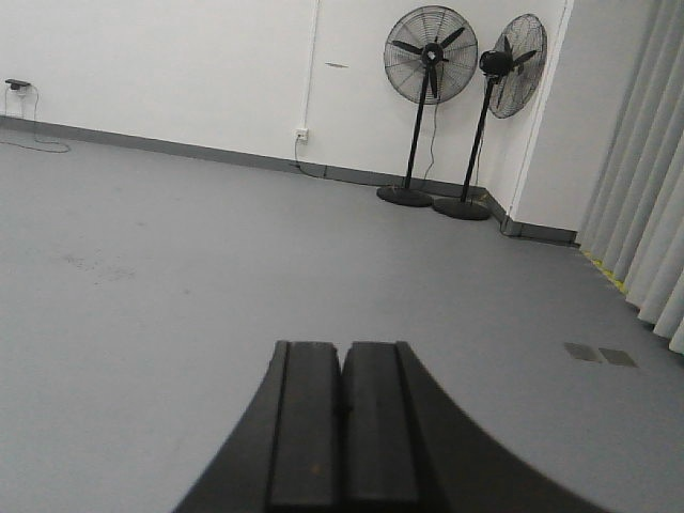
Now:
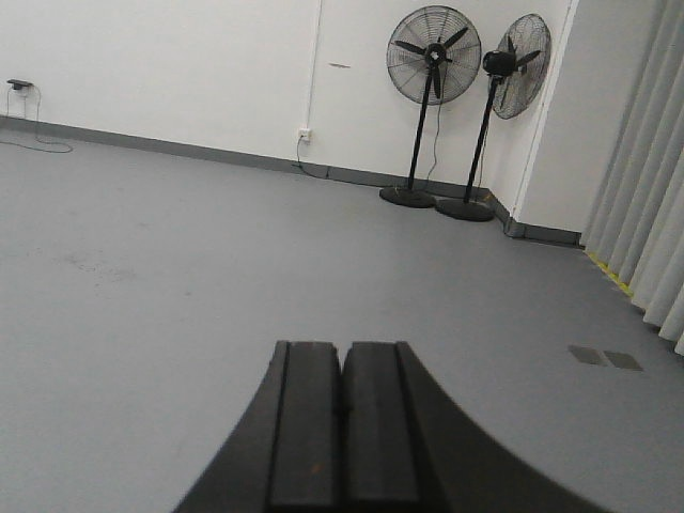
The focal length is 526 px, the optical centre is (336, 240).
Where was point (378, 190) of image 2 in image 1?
[376, 189]
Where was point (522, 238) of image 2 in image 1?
[518, 237]
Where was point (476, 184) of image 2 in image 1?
[472, 183]
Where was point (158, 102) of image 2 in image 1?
[156, 101]
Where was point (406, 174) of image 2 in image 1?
[403, 174]
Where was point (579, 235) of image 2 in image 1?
[575, 234]
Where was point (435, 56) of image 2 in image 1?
[432, 55]
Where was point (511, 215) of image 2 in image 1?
[507, 214]
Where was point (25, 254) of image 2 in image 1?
[24, 254]
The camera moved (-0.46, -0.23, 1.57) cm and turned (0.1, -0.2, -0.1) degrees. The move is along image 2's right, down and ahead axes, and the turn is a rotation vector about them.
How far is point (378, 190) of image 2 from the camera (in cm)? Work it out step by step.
Match in image 1: (376, 189)
Lens distortion: small
Corrected for the turn = (376, 189) rotated by (-0.1, 0.2, 0.1) degrees = (378, 190)
Shift in x = 378 - 378 = 0 px, too small to triangulate
Depth ≈ 375.4 cm
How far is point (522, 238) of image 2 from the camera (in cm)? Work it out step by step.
Match in image 1: (518, 237)
Lens distortion: small
Corrected for the turn = (518, 237) rotated by (-0.1, 0.2, 0.1) degrees = (520, 238)
Shift in x = 520 - 522 = -2 px, too small to triangulate
Depth ≈ 315.2 cm
